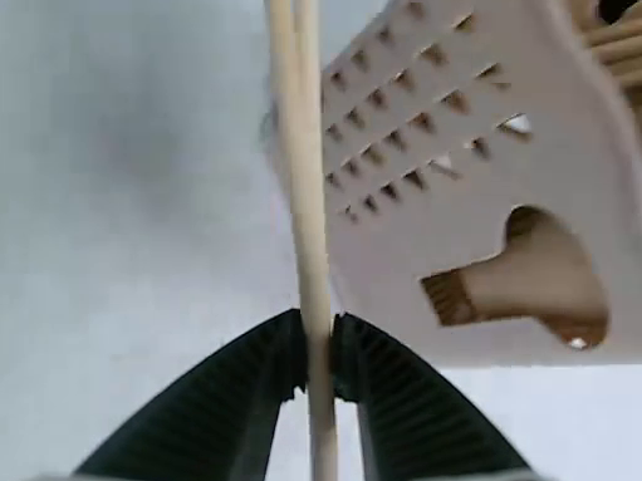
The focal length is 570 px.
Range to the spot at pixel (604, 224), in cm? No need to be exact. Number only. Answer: 16
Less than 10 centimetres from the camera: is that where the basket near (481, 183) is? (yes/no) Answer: no
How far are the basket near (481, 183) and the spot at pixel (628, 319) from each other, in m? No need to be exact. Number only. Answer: 0.06
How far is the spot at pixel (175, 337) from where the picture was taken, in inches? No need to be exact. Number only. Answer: 10
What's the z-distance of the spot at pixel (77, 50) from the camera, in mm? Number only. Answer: 253
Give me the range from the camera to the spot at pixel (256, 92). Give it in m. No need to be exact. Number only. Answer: 0.30
